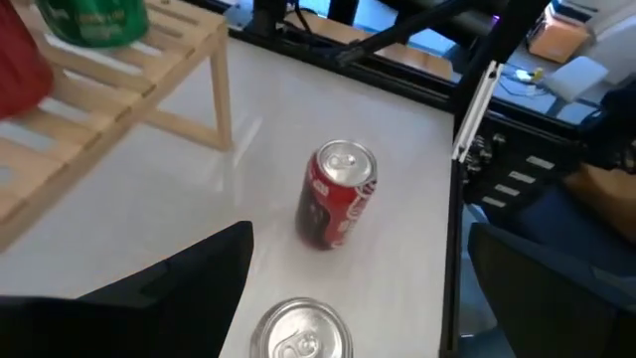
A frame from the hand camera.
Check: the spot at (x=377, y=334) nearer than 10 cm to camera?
Nope
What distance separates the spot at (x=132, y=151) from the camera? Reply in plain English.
39.0 cm.
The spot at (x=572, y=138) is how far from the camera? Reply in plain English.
55.3 cm.
